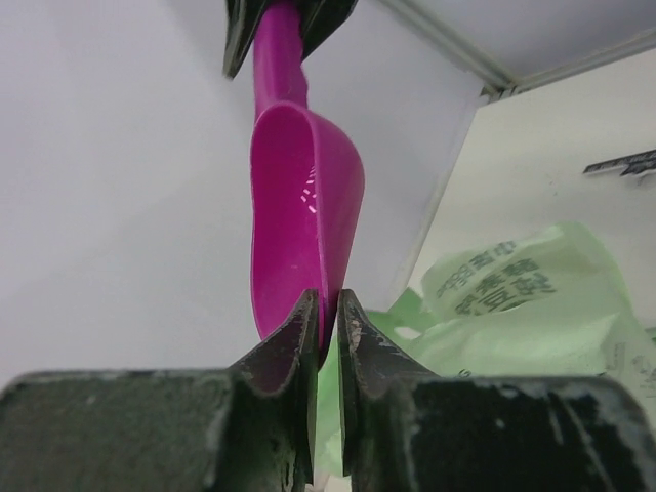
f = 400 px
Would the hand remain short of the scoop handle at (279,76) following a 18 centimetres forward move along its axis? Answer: no
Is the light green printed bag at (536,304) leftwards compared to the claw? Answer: no
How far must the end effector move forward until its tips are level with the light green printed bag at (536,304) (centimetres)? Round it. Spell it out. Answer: three centimetres
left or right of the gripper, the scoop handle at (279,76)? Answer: left
